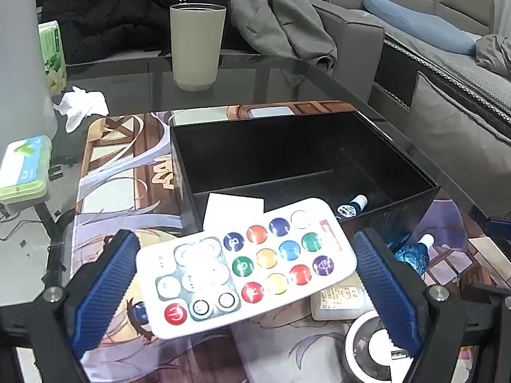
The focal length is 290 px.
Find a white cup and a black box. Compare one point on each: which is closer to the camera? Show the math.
White cup: at (194, 24), depth ≈ 38.2 cm
Black box: at (332, 158), depth ≈ 29.2 cm
Compare the depths: 29.2 < 38.2
Answer: black box
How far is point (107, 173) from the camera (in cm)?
27.0
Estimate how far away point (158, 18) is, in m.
0.785
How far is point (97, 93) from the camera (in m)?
0.381
